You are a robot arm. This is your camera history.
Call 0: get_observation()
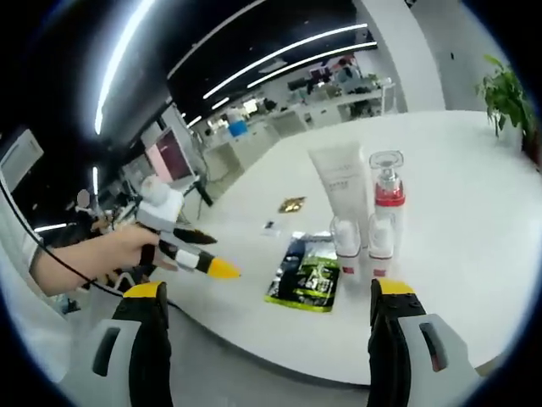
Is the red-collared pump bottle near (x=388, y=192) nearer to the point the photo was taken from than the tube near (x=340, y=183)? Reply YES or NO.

YES

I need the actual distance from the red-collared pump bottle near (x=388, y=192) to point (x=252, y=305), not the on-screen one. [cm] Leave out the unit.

26.4

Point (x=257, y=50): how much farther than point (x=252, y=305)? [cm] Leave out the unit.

267.7

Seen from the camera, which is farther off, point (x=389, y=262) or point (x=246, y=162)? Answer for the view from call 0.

point (x=246, y=162)

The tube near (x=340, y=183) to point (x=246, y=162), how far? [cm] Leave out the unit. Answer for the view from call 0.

291.0

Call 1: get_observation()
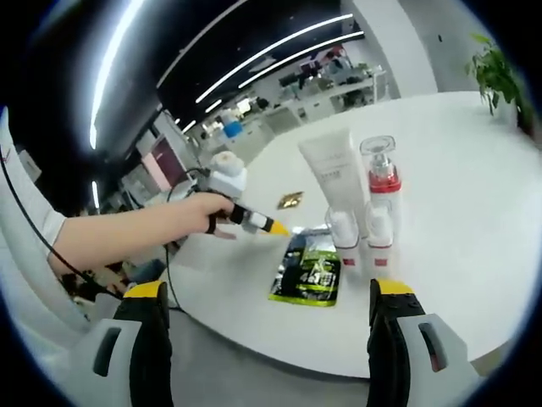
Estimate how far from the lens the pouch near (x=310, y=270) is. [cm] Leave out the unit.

27.0

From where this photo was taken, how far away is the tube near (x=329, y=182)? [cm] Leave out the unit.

19.8

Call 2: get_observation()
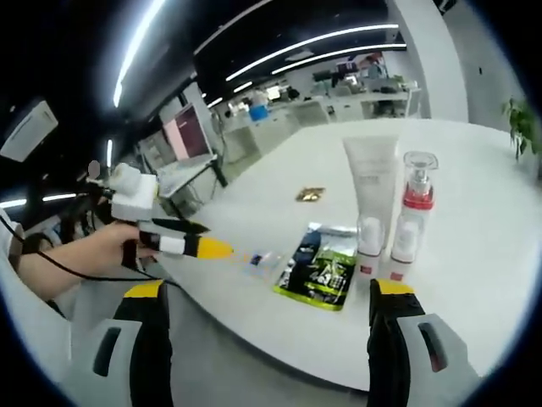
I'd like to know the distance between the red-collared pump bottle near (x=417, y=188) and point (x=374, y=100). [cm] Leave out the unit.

236.0

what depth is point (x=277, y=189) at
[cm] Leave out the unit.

54.4

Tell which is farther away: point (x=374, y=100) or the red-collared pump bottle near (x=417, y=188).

point (x=374, y=100)

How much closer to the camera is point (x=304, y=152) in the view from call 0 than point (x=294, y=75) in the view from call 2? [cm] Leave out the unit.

287.2

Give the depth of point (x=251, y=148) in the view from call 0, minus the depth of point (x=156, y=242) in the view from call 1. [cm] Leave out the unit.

254.0

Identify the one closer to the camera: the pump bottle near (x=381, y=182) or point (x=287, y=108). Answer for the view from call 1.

pump bottle near (x=381, y=182)

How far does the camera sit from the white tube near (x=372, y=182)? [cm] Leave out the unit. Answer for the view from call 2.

17.2

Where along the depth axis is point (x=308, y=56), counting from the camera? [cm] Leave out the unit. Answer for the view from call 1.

316.7

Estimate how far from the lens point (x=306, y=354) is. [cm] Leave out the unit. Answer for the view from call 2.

16.1

